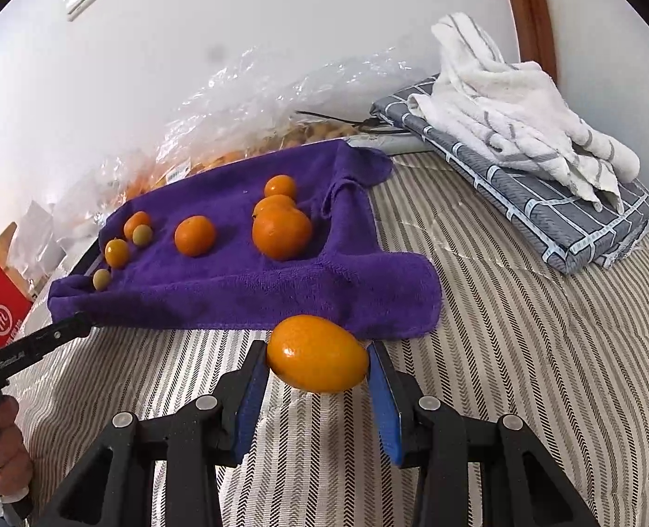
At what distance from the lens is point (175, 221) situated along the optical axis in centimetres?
31.5

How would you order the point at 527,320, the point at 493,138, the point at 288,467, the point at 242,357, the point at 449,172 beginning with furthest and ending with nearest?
the point at 449,172 > the point at 493,138 > the point at 242,357 > the point at 527,320 > the point at 288,467

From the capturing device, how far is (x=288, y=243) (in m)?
0.189

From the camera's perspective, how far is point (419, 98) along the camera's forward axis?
24.1cm

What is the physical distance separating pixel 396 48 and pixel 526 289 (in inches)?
13.62

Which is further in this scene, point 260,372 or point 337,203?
point 337,203

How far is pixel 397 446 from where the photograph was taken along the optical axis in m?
0.064

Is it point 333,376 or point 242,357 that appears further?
point 242,357

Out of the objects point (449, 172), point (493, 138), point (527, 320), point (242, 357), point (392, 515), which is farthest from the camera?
point (449, 172)

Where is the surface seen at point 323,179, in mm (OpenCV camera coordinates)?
(-1, -83, 276)

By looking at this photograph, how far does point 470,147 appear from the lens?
0.203 metres

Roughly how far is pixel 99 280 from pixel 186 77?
0.371 m

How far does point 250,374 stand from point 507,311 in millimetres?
137

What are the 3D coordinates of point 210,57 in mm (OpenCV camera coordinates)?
(-186, -347, 361)

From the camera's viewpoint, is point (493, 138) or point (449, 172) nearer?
point (493, 138)

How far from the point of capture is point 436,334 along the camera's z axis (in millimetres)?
140

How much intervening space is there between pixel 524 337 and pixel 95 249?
44.2cm

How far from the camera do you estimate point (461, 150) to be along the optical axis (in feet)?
0.663

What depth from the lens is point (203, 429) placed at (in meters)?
0.063

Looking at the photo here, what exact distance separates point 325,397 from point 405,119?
266 millimetres

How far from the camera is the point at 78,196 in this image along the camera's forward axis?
381 mm

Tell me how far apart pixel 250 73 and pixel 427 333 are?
397mm

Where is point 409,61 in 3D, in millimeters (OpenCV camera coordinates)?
(116, -273, 303)
